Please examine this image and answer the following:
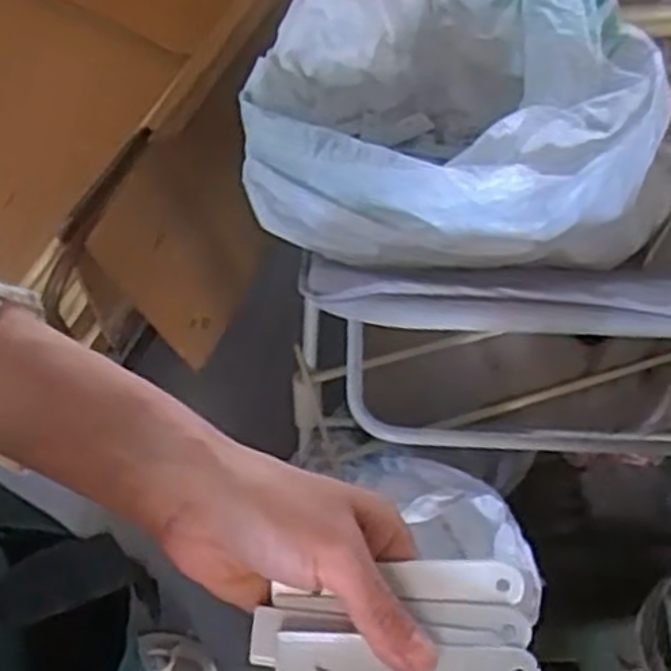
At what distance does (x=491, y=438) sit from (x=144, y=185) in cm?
54.0

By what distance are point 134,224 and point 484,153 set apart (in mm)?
616

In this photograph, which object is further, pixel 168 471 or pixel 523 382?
pixel 523 382

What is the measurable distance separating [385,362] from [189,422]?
88.2cm

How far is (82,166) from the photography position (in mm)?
1637

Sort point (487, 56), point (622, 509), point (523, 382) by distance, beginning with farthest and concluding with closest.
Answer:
point (622, 509), point (523, 382), point (487, 56)

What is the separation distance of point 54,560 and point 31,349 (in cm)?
12.9

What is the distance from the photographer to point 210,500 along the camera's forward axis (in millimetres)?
331

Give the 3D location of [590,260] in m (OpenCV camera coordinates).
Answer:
(0.191, -0.056, 0.676)

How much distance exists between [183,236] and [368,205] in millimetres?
526

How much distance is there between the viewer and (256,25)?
104.8 cm

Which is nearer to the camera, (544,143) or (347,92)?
(544,143)

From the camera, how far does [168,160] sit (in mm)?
1057

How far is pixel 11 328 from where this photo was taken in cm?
36.6

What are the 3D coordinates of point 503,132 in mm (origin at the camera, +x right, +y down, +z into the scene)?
(105, -127, 560)

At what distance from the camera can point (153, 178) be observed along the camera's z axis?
3.482 feet

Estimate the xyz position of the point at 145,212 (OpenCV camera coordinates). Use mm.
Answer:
(-230, -150, 1077)

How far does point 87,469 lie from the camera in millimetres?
354

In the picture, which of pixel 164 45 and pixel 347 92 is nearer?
pixel 347 92

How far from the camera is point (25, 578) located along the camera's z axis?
42.2 centimetres

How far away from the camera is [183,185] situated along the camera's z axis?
3.515 feet

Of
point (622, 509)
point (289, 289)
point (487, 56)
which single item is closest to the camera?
point (487, 56)

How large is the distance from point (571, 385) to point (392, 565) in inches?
40.08
